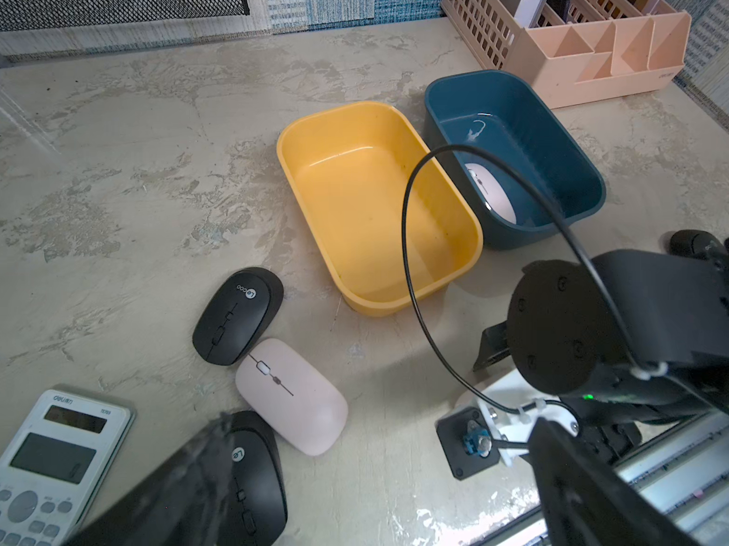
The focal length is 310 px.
From the camera's view, which side of the pale pink oval plastic mouse seen at [288, 393] should I push, right or left, to slide it away from the white-and-grey calculator seen at [31, 504]?
=> Left.
To move the white-and-grey calculator seen at [31, 504] onto the spot of the pale pink oval plastic mouse seen at [288, 393] by the shortest path, which way does it go in the image, right or left?
=> Right.
